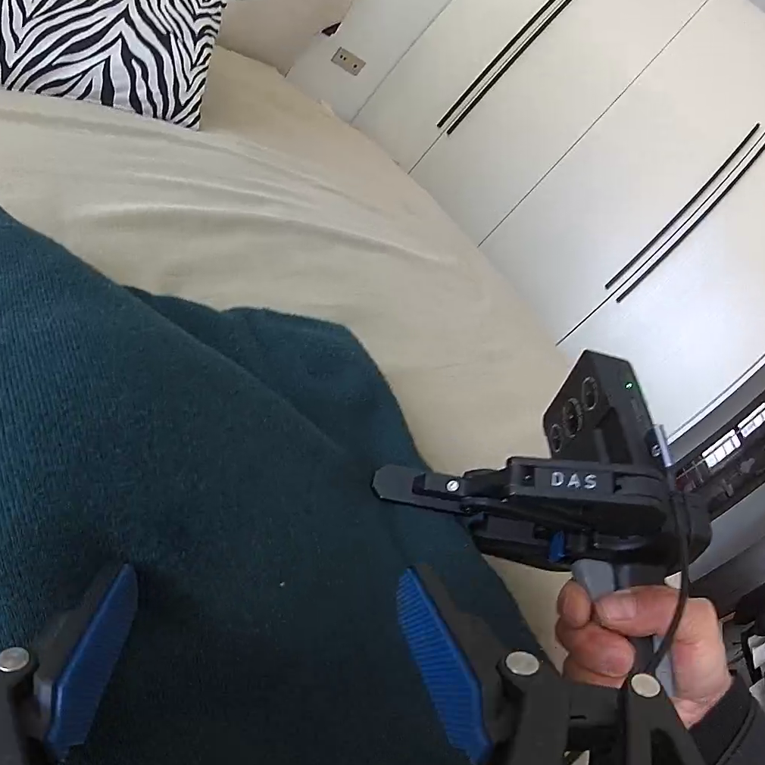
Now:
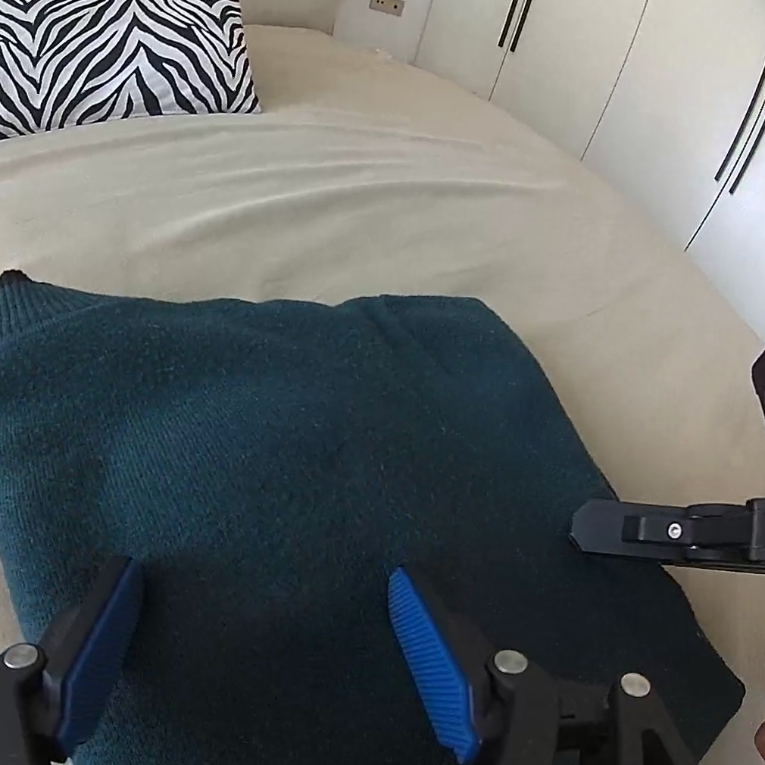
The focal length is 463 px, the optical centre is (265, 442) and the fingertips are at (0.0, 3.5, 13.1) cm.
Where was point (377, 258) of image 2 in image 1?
[264, 279]
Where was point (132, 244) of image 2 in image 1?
[62, 213]
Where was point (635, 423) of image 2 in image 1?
[465, 458]
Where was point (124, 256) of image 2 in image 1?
[53, 221]
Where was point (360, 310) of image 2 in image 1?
[243, 317]
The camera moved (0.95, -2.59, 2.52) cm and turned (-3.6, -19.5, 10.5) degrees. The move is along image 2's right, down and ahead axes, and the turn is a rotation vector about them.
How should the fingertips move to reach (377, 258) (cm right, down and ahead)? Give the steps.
In image 1: (264, 279)
Lens distortion: too large to triangulate
Estimated depth ≈ 24.3 cm
Right of the camera ≈ 6.3 cm
Down from the camera ≈ -10.5 cm
Offset = (right, down, depth) − fingertips = (6.3, -10.5, 24.3) − (0.0, 3.5, 13.1) = (6.3, -14.0, 11.2) cm
Between the fingers? no
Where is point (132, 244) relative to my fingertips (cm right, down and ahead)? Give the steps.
In image 1: (62, 213)
Lens distortion: too large to triangulate
Estimated depth ≈ 22.4 cm
Right of the camera ≈ -7.1 cm
Down from the camera ≈ -10.6 cm
Offset = (right, down, depth) − fingertips = (-7.1, -10.6, 22.4) − (0.0, 3.5, 13.1) = (-7.1, -14.1, 9.3) cm
Between the fingers? no
